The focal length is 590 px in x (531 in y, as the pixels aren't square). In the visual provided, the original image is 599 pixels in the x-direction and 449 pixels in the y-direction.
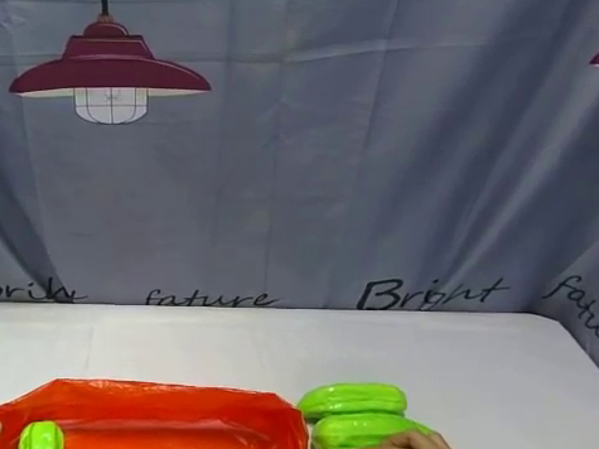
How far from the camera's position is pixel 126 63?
1.938 ft

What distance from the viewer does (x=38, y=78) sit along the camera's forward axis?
574 millimetres

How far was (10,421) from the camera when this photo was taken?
52.6 centimetres

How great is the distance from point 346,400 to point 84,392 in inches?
11.46

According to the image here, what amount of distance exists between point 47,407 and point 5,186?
0.960 ft

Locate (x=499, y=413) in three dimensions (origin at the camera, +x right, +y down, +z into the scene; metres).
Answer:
(0.233, 0.251, 0.758)

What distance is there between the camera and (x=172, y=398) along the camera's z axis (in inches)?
22.86

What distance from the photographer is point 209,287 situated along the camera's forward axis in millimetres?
824

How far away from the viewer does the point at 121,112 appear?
2.040 feet

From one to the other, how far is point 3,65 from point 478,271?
668 millimetres

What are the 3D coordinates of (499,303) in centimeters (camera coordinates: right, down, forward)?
(27.9, 13.0, 93.3)

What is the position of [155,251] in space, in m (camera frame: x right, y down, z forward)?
(-0.189, 0.039, 0.763)

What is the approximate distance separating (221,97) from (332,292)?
36.6 centimetres

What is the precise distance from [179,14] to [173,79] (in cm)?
6.7

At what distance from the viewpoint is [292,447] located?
0.550 meters

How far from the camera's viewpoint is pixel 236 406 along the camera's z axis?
594mm

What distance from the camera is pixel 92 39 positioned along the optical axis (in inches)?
22.62
